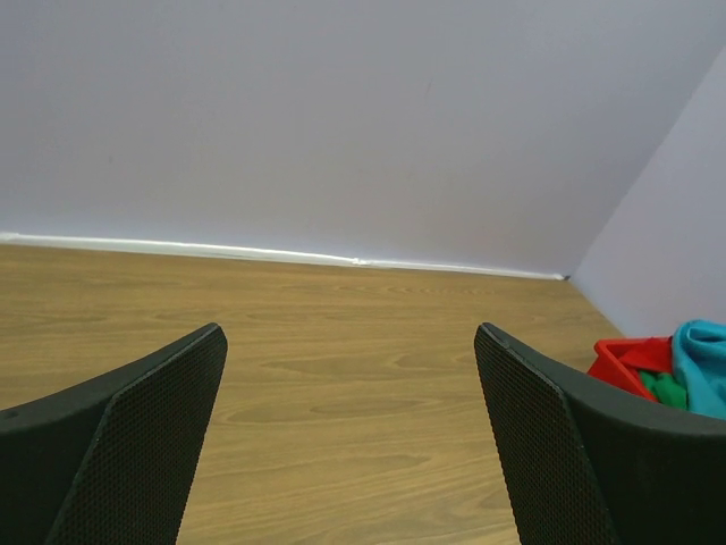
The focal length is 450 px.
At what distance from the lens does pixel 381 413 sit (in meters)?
0.55

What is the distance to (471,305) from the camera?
81.8 cm

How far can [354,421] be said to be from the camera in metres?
0.53

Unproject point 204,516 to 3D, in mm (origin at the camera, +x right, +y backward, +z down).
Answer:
(-146, -399, 216)

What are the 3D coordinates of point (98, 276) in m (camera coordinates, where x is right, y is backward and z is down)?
(-0.368, -0.606, -0.002)

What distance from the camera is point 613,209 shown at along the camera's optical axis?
0.97m

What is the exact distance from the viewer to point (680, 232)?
85.7 cm

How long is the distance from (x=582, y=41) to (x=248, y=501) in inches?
31.79

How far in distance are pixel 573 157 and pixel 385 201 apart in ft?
1.26

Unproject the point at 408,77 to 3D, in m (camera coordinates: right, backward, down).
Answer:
(0.065, -0.667, -0.302)

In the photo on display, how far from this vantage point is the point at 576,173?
87.9 centimetres

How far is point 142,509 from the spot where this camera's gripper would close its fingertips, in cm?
7.5

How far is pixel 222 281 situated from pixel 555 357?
1.858ft

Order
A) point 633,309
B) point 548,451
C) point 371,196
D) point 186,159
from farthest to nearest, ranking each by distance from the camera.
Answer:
point 633,309
point 371,196
point 186,159
point 548,451

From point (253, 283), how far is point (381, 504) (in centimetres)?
37.6

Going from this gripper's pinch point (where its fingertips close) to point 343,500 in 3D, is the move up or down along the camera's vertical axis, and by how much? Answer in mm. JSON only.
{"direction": "down", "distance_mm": 207}

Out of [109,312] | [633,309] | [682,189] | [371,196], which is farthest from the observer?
[633,309]

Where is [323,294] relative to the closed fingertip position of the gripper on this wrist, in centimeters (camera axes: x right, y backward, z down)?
(-6.2, -57.0, 0.8)

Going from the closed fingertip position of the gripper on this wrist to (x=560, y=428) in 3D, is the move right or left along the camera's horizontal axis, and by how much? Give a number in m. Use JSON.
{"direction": "right", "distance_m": 0.045}

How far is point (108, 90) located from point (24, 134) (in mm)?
125

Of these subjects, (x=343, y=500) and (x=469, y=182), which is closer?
(x=343, y=500)

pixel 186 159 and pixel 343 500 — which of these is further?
pixel 186 159

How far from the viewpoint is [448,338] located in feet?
2.35

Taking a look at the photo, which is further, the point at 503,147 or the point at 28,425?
the point at 503,147

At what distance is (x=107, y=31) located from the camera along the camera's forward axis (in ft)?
1.74

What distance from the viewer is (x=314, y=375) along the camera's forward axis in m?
0.57

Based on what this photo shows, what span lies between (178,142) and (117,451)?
629 millimetres
